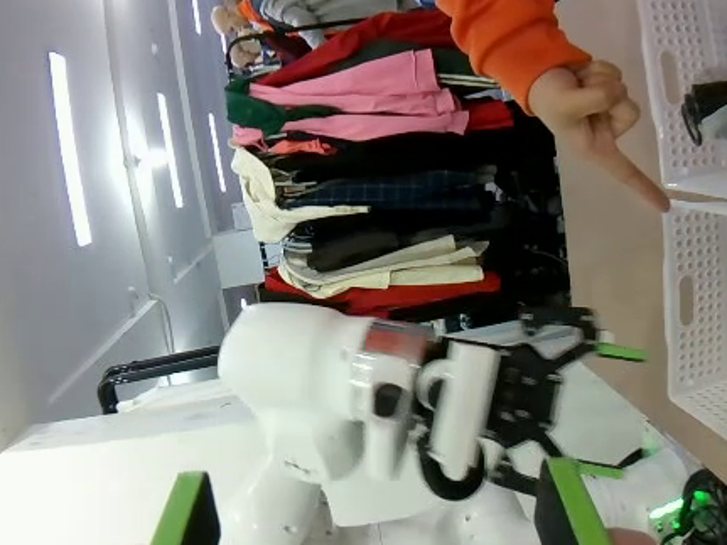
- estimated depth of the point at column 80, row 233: 3.09 m
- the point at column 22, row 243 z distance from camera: 2.45 m
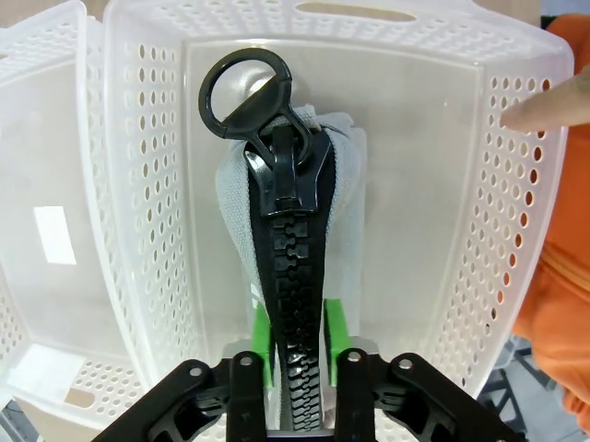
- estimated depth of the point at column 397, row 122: 0.19 m
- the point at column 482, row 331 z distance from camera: 0.19 m
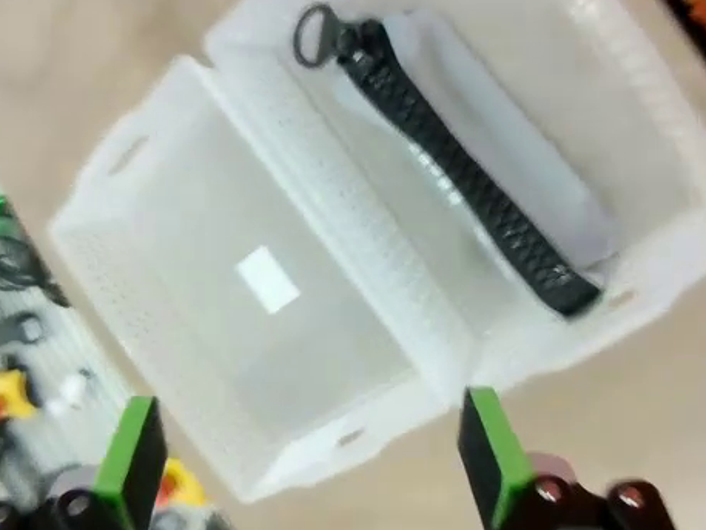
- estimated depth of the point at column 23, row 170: 0.52 m
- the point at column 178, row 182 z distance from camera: 0.46 m
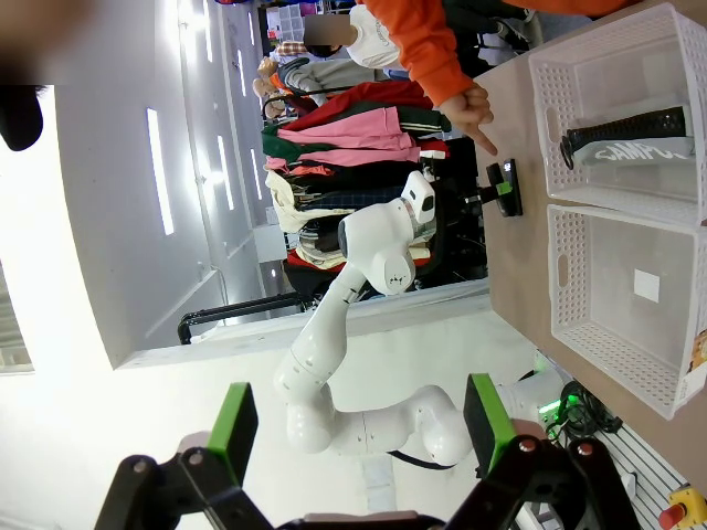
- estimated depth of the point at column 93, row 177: 2.03 m
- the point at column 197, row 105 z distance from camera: 4.25 m
